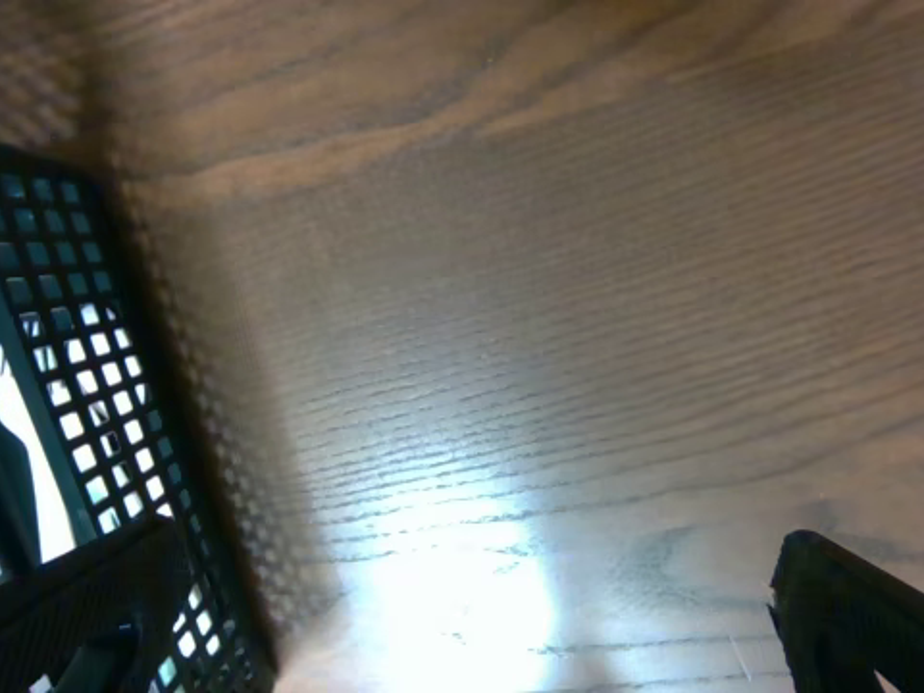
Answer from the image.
Along the gripper's axis, how far is the black basket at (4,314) ahead of the jaws? Answer: 10.8 cm
What's the left-right separation from the fingertips to the black basket? Answer: 14.9 cm left
